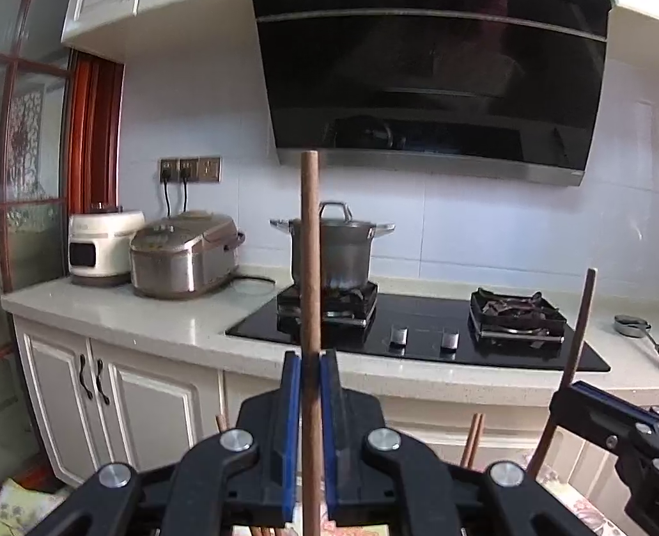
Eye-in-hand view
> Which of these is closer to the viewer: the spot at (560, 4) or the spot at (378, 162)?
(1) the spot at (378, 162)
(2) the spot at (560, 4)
2
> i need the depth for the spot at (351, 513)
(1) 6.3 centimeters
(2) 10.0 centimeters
1
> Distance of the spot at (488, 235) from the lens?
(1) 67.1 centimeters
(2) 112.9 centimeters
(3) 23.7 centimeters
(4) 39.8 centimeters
2
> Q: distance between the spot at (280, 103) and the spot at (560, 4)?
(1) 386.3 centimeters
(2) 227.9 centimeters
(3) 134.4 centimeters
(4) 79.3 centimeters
4
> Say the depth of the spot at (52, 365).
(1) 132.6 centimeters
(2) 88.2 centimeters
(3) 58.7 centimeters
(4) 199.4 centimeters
2
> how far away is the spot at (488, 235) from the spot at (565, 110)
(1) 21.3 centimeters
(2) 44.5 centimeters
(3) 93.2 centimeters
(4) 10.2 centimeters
2
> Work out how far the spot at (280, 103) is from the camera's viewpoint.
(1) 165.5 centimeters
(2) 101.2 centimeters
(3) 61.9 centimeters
2
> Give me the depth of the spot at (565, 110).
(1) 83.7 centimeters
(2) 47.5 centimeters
1
